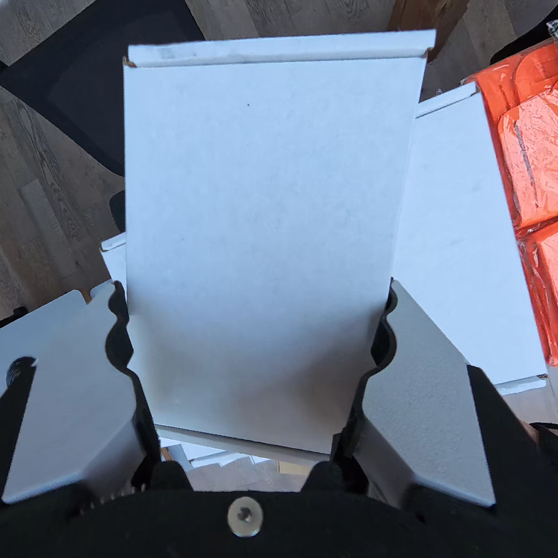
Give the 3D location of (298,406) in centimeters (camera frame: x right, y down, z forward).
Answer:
(0.7, 5.3, 12.3)

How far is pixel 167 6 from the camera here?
0.697m

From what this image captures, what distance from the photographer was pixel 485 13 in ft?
5.059

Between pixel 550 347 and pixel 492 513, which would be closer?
pixel 492 513

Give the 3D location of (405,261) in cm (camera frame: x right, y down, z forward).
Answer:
(6.3, -0.7, 16.3)

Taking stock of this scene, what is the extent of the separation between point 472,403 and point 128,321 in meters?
0.118

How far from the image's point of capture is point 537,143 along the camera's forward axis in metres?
0.717

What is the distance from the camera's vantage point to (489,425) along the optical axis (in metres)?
0.070

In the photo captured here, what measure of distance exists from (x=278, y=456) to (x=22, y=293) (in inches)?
94.61

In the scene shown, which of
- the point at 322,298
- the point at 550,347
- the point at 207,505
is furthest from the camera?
the point at 550,347

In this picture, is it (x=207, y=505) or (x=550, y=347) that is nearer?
(x=207, y=505)

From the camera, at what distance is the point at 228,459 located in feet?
0.665

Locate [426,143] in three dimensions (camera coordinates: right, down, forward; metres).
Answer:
(0.069, -0.063, 0.159)

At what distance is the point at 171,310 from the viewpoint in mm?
124

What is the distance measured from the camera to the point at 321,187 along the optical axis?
4.60 inches

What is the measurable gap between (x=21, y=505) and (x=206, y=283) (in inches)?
3.34

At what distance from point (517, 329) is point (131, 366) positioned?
187mm

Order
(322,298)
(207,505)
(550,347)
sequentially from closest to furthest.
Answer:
1. (207,505)
2. (322,298)
3. (550,347)

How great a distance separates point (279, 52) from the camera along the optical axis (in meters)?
0.113

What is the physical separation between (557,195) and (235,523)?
0.927 m

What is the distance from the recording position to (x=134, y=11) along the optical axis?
68.1 centimetres

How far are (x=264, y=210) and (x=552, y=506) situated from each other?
107 mm
